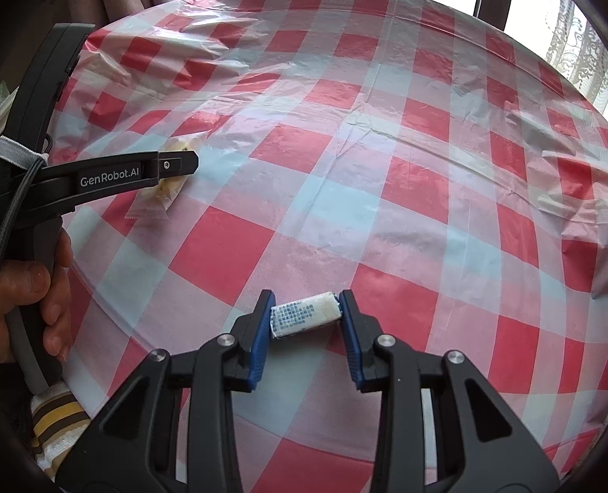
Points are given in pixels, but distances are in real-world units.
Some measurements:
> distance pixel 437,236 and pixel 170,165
About 19.2 cm
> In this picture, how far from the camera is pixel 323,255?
About 14.2 cm
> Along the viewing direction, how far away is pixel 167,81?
About 24.9 cm
